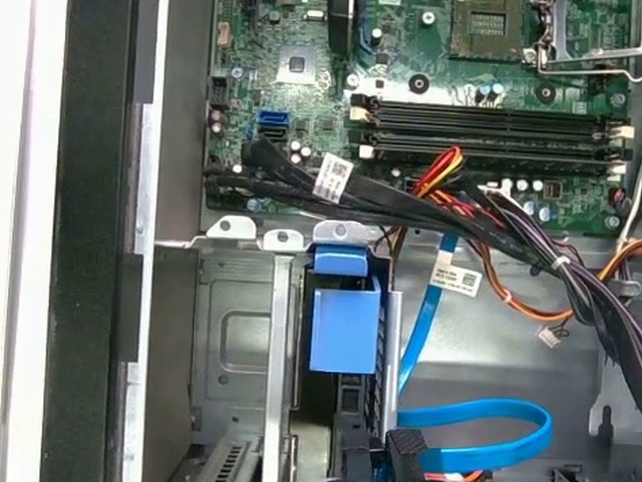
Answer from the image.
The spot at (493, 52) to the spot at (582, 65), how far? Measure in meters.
0.053 m

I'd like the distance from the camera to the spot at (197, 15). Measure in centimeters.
27.6 cm

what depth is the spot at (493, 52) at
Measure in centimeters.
31.0 cm

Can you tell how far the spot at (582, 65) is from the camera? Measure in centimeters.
30.8 cm

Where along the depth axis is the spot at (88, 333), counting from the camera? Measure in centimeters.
15.4 cm

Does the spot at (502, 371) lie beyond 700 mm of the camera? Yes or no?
no

